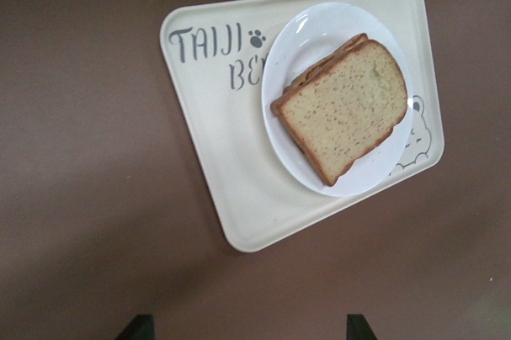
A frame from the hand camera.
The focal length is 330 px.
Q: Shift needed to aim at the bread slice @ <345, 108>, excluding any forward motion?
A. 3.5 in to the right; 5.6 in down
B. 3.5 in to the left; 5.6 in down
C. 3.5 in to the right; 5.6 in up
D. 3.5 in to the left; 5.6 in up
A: C
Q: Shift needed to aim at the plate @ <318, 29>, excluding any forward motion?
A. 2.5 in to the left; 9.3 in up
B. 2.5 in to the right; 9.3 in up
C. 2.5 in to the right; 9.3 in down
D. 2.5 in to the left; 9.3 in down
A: B
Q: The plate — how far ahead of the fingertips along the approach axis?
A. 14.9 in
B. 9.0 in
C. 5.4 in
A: B
